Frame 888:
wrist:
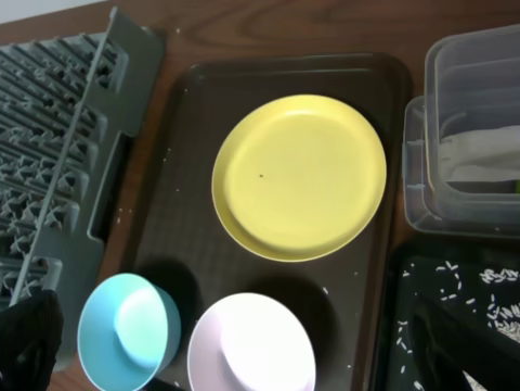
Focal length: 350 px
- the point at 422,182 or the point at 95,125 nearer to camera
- The point at 422,182
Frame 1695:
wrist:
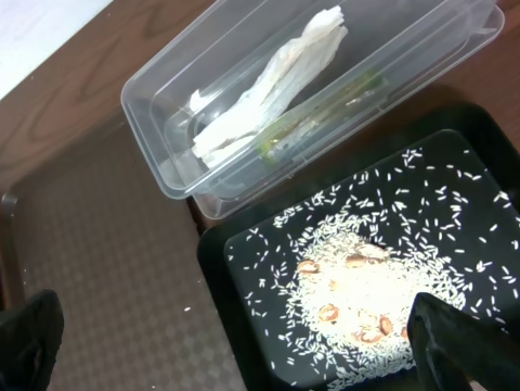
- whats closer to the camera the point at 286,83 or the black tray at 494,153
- The black tray at 494,153
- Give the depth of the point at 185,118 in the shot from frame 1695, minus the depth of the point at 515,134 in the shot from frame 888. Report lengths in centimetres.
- 7 cm
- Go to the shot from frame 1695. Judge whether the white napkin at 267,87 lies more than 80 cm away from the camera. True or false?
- False
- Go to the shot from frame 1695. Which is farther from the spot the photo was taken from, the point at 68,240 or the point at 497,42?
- The point at 68,240
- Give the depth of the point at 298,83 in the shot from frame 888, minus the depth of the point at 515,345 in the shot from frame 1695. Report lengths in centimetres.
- 36 cm
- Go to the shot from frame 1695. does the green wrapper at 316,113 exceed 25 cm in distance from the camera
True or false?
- True
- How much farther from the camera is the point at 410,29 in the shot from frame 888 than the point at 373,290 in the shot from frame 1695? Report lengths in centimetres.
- 9 cm
